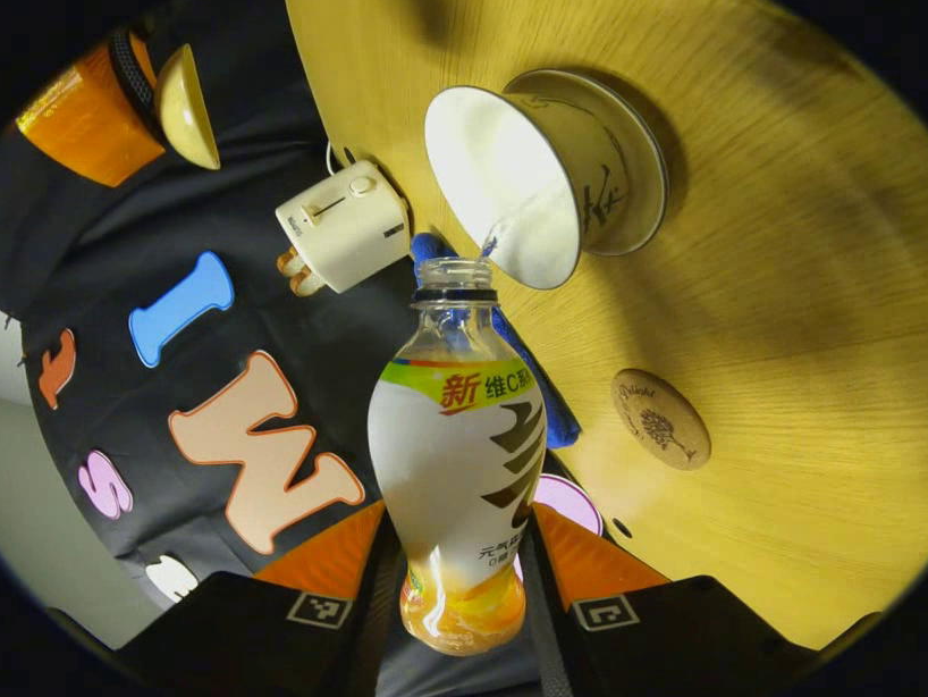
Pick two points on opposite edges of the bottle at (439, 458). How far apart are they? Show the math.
Physical size ≈ 5.1 cm
Edge pixels: (375, 468), (544, 443)
Size in pixels = √((544 - 375)² + (468 - 443)²) = 171 px
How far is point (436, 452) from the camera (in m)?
0.095
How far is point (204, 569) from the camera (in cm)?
50.9
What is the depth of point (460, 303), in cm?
10.2
